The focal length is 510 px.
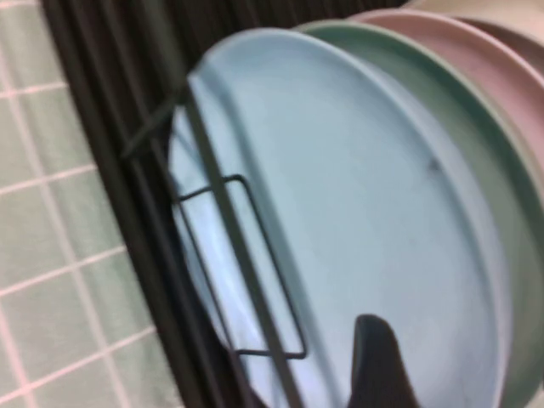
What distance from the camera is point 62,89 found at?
31.1 centimetres

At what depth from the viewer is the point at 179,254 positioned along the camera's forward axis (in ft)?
1.006

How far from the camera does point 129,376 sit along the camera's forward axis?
303 millimetres

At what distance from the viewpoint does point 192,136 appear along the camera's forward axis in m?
0.206

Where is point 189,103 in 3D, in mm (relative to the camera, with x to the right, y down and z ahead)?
(-30, -42, 203)

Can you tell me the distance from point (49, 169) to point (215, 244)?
10.5cm

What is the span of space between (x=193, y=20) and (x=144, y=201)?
12.8cm

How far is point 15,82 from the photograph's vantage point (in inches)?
11.78

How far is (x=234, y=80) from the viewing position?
23.2 cm

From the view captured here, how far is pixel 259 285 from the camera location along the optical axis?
20.7 cm

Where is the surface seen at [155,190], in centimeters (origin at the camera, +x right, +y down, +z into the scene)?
(-6.5, -1.1, 30.4)

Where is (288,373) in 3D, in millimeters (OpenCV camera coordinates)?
(9, 66, 206)

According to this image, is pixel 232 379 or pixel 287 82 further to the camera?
pixel 232 379

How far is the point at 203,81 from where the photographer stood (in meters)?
0.238

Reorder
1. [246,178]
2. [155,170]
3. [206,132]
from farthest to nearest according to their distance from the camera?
[155,170] → [246,178] → [206,132]

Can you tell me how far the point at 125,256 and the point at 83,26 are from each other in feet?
0.455

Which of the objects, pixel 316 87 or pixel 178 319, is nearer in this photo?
pixel 316 87

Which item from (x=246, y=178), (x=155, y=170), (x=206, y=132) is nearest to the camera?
(x=206, y=132)

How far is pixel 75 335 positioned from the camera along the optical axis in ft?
0.955

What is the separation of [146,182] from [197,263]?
5.7 cm

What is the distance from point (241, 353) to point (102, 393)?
82 millimetres

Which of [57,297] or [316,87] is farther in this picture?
[57,297]

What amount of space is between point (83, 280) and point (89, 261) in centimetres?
1.1
